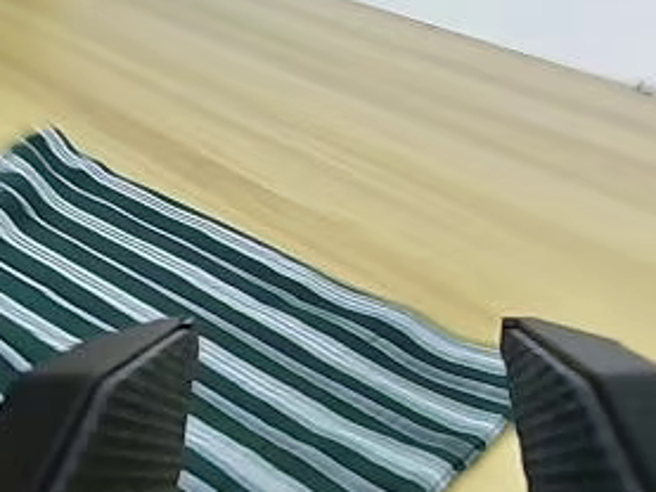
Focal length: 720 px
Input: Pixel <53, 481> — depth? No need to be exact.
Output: 6 cm
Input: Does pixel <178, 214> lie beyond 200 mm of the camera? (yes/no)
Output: Yes
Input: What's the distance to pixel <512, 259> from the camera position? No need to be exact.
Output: 36 cm
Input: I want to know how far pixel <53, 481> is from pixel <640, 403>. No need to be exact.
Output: 5 cm
